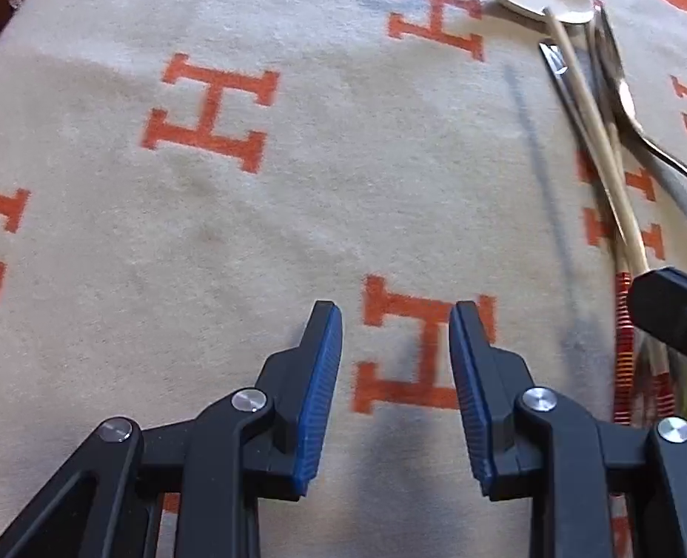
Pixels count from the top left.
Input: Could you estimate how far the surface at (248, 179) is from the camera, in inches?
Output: Roughly 5.9 inches
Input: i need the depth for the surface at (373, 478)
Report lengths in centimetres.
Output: Roughly 13.4 centimetres
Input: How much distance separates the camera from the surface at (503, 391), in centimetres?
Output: Roughly 8.6 centimetres
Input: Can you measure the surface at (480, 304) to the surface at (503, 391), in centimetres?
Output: Roughly 6.8 centimetres
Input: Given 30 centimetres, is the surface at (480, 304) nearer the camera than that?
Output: Yes
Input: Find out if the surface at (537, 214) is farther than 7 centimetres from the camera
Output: Yes
